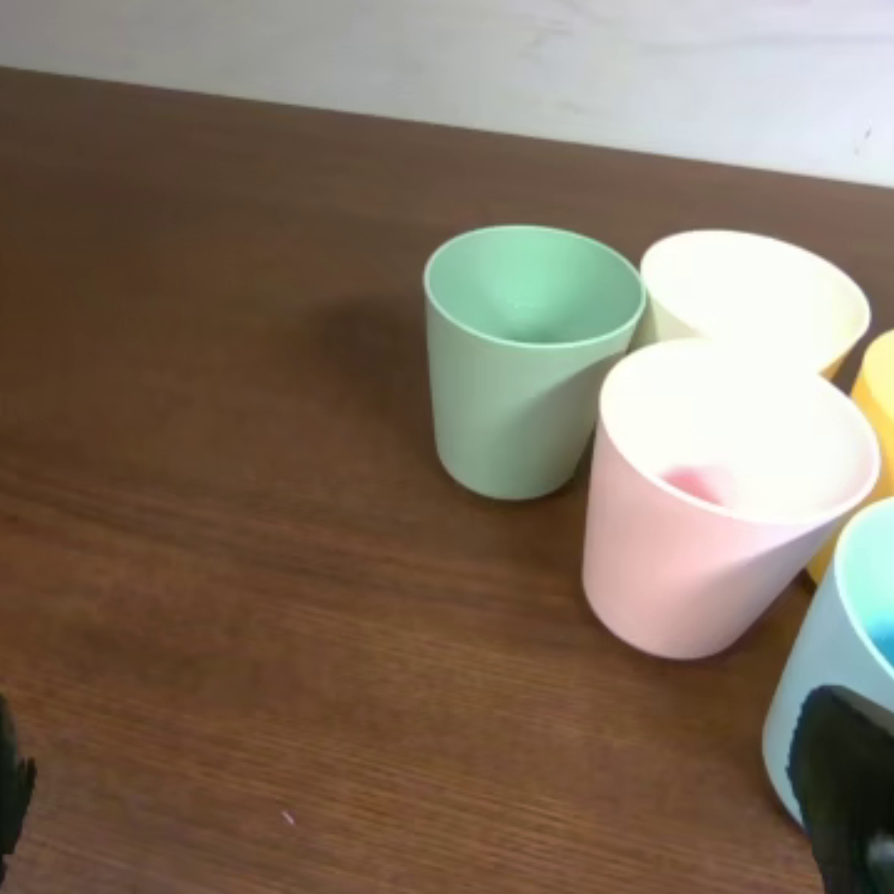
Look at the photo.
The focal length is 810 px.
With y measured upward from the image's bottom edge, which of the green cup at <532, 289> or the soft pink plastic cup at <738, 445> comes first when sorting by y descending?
The green cup.
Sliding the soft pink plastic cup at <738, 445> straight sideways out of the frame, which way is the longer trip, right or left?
Left.
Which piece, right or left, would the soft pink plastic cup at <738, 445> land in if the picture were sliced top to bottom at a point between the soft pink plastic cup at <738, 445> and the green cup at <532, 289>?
Right.
